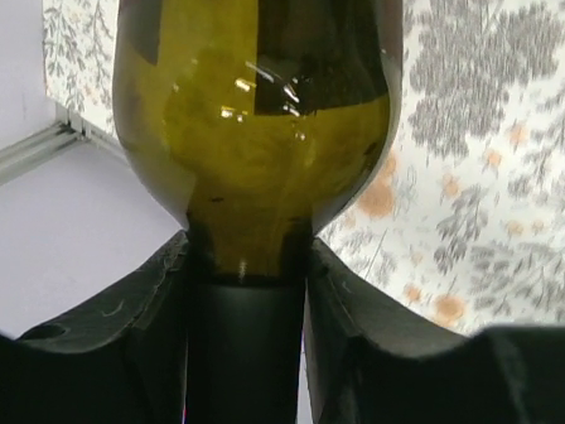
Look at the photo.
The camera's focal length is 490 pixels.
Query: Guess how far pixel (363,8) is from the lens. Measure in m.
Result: 0.107 m
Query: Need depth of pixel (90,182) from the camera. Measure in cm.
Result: 69.3 cm
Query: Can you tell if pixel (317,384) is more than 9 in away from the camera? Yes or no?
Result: No
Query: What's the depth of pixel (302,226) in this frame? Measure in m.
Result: 0.119 m
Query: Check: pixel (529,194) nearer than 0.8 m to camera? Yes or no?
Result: Yes
